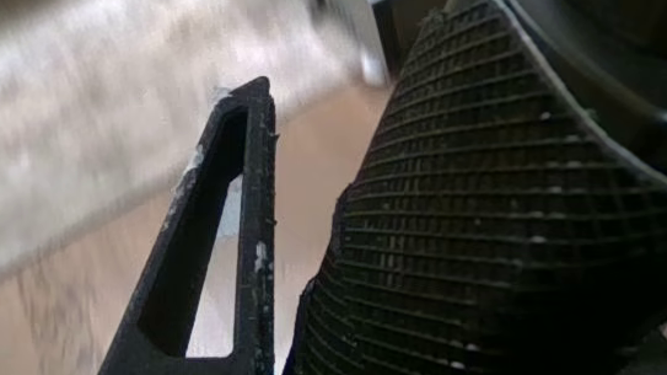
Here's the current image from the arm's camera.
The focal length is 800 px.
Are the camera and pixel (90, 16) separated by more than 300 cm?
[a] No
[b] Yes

[a] No

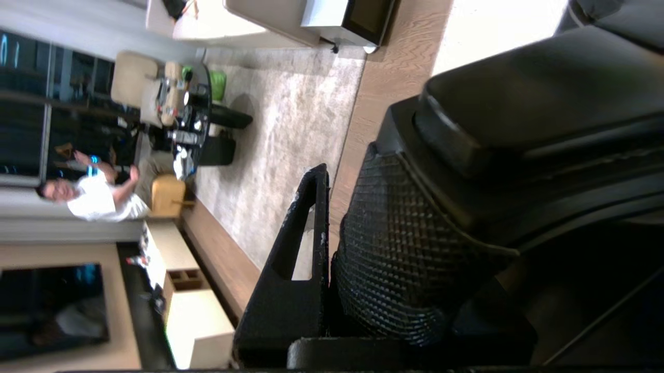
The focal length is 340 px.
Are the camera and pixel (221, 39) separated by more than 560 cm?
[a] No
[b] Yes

[a] No

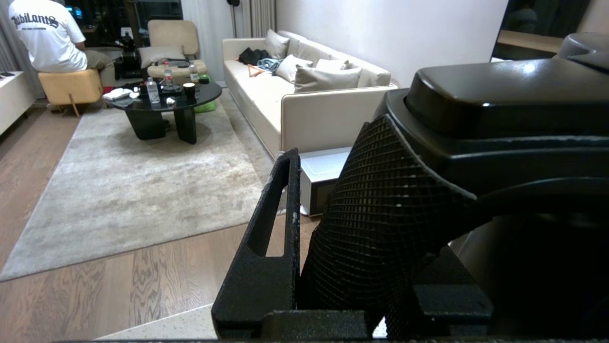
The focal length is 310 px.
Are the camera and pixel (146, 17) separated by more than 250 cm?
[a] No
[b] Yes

[b] Yes

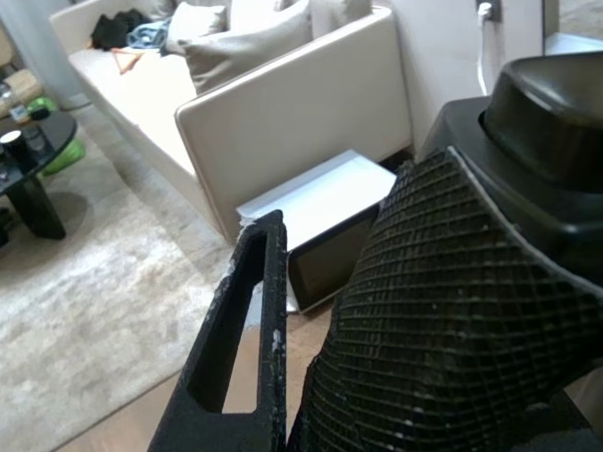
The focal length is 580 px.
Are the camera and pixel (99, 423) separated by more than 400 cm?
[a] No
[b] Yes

[a] No

